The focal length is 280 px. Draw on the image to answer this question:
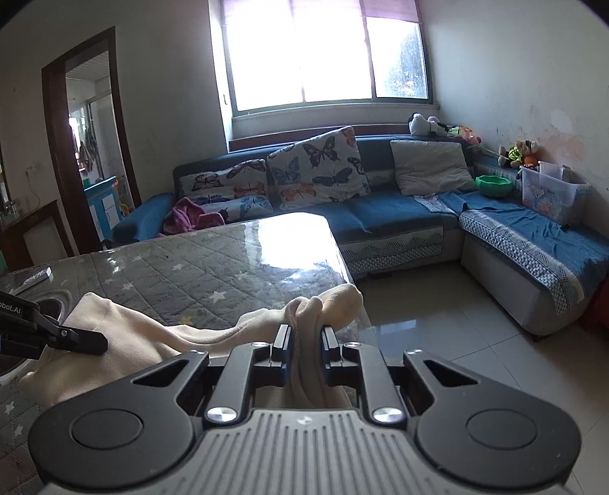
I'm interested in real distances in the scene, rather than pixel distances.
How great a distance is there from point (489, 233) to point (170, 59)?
2.34 metres

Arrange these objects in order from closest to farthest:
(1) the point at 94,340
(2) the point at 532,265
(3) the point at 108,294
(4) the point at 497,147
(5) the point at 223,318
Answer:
(1) the point at 94,340 → (5) the point at 223,318 → (3) the point at 108,294 → (2) the point at 532,265 → (4) the point at 497,147

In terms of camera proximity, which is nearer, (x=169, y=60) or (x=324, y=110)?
(x=169, y=60)

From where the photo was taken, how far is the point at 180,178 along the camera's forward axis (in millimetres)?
1748

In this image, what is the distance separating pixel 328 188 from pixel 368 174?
0.35m

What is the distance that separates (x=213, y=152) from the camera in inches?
73.75

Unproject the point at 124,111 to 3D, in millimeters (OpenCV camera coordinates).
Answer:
(-1390, -1169, 1593)

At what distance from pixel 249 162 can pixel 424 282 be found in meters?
1.31

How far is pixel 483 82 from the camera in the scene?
63.17 inches

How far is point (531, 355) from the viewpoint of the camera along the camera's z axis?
869 mm

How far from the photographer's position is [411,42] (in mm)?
2156

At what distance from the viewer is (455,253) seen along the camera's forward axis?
1467 mm

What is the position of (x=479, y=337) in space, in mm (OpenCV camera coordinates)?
(762, 322, 1035)

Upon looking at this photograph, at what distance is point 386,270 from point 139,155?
194.9 centimetres

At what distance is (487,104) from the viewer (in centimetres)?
167.4

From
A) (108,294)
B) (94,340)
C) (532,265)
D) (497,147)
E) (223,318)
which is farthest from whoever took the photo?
(497,147)

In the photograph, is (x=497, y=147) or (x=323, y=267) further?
(x=497, y=147)

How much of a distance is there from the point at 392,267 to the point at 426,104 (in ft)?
7.03

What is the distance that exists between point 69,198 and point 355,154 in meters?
2.55

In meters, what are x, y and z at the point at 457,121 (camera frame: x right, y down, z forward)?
(1.461, -1.366, 2.171)

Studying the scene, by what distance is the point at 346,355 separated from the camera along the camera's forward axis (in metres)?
0.10

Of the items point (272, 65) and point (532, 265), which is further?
point (272, 65)

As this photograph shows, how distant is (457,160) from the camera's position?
1763 millimetres
